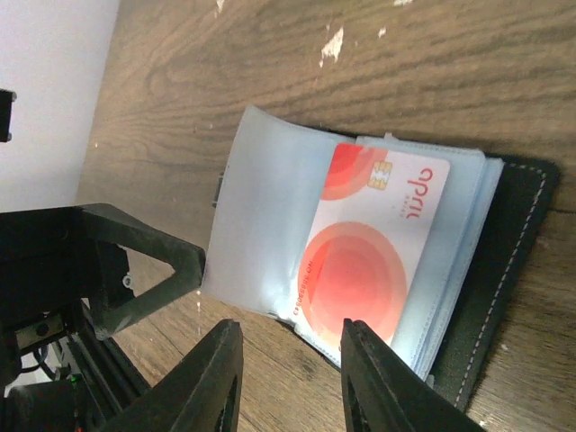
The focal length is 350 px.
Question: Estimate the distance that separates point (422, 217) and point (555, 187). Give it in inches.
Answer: Roughly 1.6 inches

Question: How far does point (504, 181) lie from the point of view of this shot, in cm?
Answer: Roughly 11.8 centimetres

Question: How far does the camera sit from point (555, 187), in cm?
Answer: Roughly 11.1 centimetres

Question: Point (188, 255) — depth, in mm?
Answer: Roughly 142 millimetres

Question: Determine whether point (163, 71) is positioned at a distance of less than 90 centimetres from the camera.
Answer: Yes

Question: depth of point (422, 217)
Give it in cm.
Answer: Roughly 12.9 centimetres

